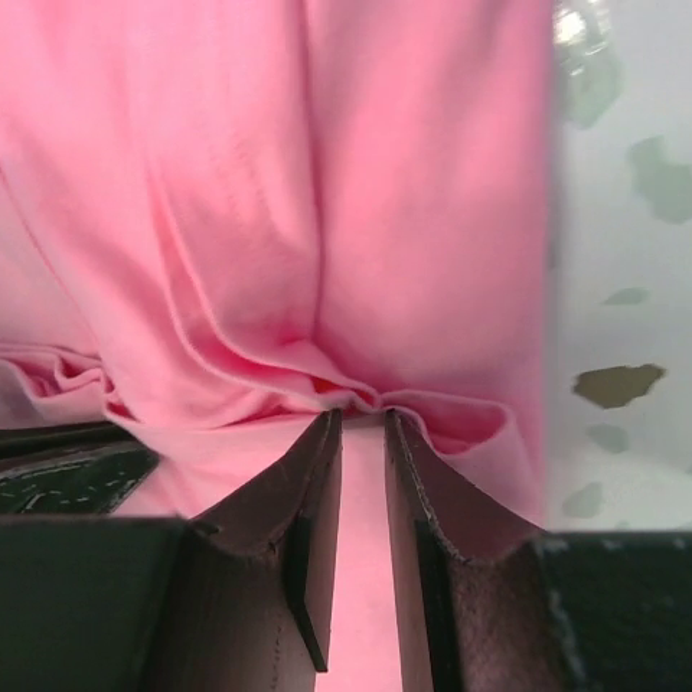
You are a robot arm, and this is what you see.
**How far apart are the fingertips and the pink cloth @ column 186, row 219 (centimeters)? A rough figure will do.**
7

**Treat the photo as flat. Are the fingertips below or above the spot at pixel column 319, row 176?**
below

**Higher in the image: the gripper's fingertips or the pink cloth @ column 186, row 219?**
the pink cloth @ column 186, row 219

